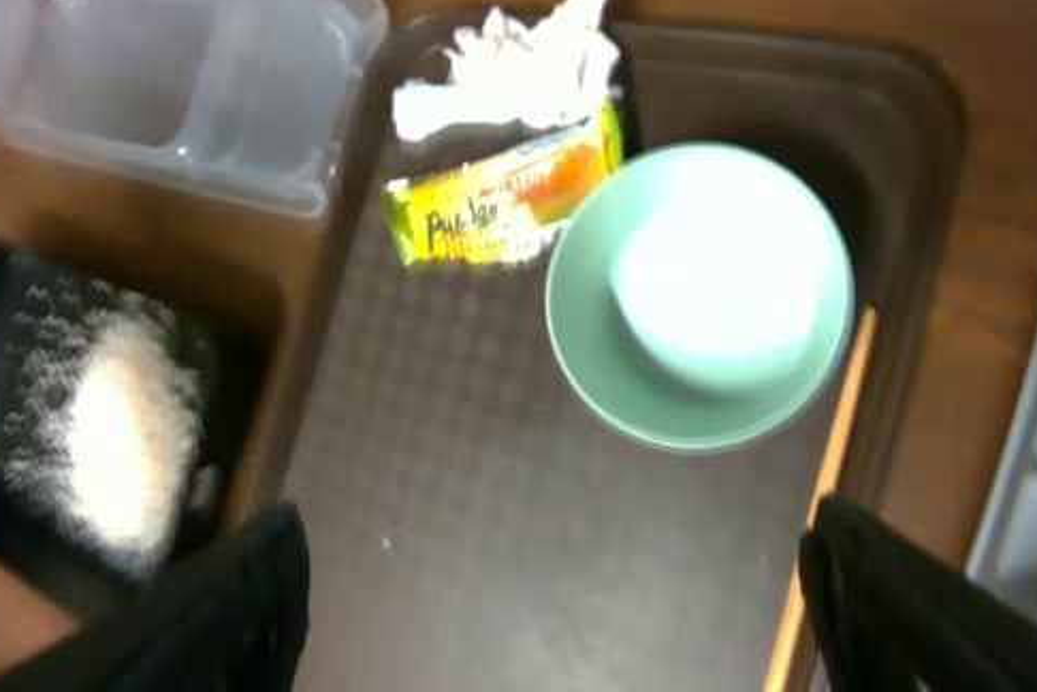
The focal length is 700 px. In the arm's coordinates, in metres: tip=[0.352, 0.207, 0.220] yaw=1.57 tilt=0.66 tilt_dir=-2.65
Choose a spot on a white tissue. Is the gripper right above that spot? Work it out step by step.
White tissue: at (530, 73)
Where the gripper would land: (726, 455)
Gap right in the picture ≈ -0.090 m
Gap up in the picture ≈ 0.189 m
Picture right, in the arm's axes = (cos(yaw), sin(yaw)) = (cos(1.57), sin(1.57)) = (0.001, 1.000)
Picture up, in the arm's axes = (-sin(yaw), cos(yaw)) = (-1.000, 0.001)
Move = gap right · picture right + gap up · picture up = -0.090 · (0.001, 1.000) + 0.189 · (-1.000, 0.001) = (-0.189, -0.090) m
Target = tip + move = (0.352, 0.207) + (-0.189, -0.090) = (0.163, 0.117) m
Distance to move = √((-0.189)² + (-0.090)²) = 0.209 m
Lined up (within 0.02 m)? 0.209 ≥ 0.02, so no
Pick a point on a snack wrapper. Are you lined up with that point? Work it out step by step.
Snack wrapper: at (481, 212)
Where the gripper would land: (726, 455)
Gap right in the picture ≈ -0.119 m
Gap up in the picture ≈ 0.120 m
Picture right, in the arm's axes = (cos(yaw), sin(yaw)) = (cos(1.57), sin(1.57)) = (0.001, 1.000)
Picture up, in the arm's axes = (-sin(yaw), cos(yaw)) = (-1.000, 0.001)
Move = gap right · picture right + gap up · picture up = -0.119 · (0.001, 1.000) + 0.120 · (-1.000, 0.001) = (-0.120, -0.119) m
Target = tip + move = (0.352, 0.207) + (-0.120, -0.119) = (0.232, 0.088) m
Distance to move = √((-0.120)² + (-0.119)²) = 0.169 m
Lined up (within 0.02 m)? 0.169 ≥ 0.02, so no
